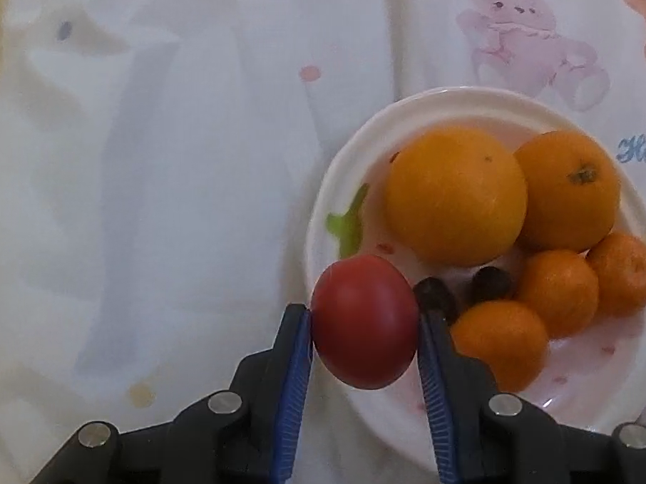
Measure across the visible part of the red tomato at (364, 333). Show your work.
True size ~ 3.8 cm
Edges: (364, 254), (364, 388)
Size in pixels = 388 - 254 = 134 px
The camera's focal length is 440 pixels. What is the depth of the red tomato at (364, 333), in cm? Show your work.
Depth = focal length * true size / size in pixels = 440 * 3.8 / 134 = 12.5 cm
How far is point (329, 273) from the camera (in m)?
0.12
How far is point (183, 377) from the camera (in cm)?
15.4
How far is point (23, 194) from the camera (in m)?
0.15
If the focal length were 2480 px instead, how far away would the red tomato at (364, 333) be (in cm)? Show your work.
Depth = focal length * true size / size in pixels = 2480 * 3.8 / 134 = 70.3 cm
